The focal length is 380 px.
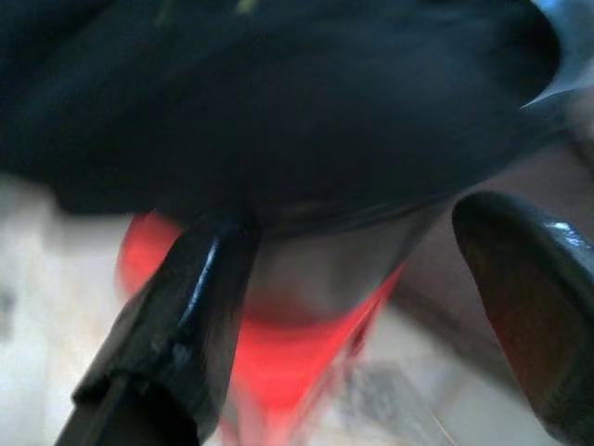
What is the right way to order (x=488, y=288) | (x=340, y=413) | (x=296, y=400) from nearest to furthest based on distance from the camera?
(x=488, y=288), (x=296, y=400), (x=340, y=413)

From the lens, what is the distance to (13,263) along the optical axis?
84.4 centimetres

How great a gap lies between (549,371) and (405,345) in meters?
0.833

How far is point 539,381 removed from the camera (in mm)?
69

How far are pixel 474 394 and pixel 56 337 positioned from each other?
2.879 ft

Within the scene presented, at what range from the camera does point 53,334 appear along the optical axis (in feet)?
2.504

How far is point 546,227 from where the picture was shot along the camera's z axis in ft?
0.231

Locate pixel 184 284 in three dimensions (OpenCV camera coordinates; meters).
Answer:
(-0.019, 0.011, 0.065)

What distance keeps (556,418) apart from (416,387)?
2.672ft

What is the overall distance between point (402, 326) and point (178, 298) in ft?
2.864

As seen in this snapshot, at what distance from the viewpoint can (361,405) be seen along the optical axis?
2.439 feet

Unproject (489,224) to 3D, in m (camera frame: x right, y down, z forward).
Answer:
(0.043, 0.001, 0.083)

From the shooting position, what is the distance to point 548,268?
68mm

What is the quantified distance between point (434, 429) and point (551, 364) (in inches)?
31.79

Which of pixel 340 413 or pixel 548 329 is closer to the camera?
pixel 548 329

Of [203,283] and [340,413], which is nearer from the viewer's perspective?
[203,283]

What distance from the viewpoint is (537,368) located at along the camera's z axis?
70 millimetres

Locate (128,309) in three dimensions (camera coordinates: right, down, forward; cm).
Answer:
(-2.9, 1.5, 6.4)

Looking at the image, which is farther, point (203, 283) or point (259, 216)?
point (259, 216)

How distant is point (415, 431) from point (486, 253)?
2.566ft

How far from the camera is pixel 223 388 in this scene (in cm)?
7.4

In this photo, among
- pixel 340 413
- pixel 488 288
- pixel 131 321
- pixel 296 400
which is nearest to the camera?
pixel 131 321

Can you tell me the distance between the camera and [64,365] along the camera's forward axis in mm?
730
